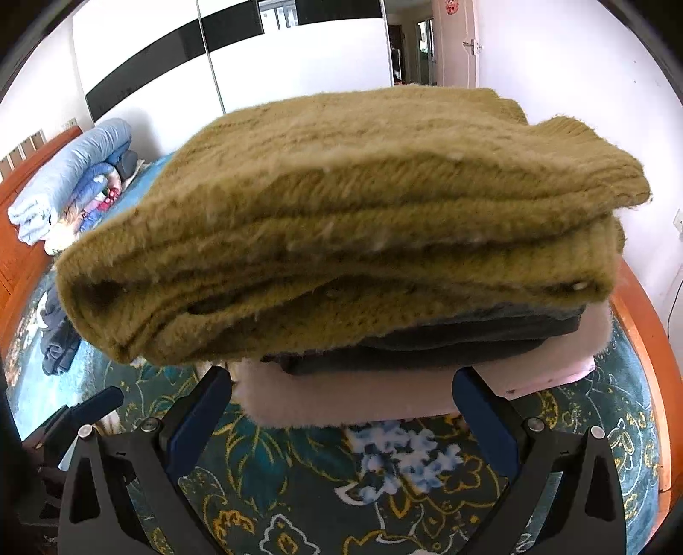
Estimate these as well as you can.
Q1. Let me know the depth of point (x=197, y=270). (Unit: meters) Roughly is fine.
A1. Approx. 0.07 m.

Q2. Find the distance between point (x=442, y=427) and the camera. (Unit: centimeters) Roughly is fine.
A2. Approx. 21 cm.

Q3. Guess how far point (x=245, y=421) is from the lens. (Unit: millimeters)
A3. Approx. 235 mm.

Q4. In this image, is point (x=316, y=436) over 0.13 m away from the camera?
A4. Yes.

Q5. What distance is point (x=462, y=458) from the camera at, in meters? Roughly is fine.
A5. Approx. 0.18 m.

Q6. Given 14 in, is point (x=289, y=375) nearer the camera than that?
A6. Yes.

